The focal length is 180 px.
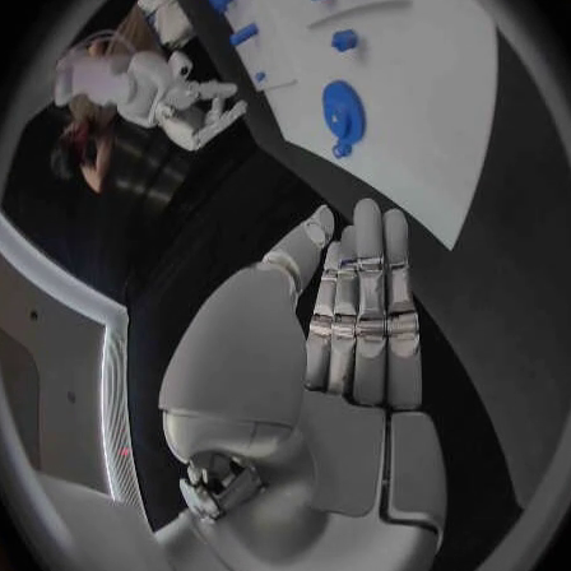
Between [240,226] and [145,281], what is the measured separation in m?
1.167

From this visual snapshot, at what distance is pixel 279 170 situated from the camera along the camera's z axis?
37.36 inches

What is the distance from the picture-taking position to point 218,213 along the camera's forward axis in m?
1.076

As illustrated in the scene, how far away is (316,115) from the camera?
0.668ft

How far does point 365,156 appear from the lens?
182 millimetres

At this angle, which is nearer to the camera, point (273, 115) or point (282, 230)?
point (273, 115)

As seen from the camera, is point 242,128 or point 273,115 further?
point 242,128

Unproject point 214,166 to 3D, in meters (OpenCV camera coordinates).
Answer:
(-0.524, -0.701, 1.114)

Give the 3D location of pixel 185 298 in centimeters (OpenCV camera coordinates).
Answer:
(-62.2, 6.4, 98.1)

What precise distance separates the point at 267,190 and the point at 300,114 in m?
0.742

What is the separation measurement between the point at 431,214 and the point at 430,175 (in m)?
0.038

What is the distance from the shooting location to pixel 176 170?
0.992 metres

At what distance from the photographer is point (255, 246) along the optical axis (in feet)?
2.772

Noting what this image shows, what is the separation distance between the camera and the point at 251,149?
1145 millimetres

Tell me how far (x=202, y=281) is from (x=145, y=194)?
738 millimetres

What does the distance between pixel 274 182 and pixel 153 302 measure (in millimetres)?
1175

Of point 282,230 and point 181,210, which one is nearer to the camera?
point 282,230

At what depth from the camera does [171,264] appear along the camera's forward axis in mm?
1181

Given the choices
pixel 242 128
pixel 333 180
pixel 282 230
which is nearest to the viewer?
pixel 333 180

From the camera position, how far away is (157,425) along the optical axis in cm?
81.5

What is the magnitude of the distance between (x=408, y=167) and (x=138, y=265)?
6.139ft

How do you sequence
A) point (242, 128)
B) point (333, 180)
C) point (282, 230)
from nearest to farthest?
point (333, 180) → point (282, 230) → point (242, 128)

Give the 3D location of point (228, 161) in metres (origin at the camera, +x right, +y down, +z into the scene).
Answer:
(-0.425, -0.738, 1.136)
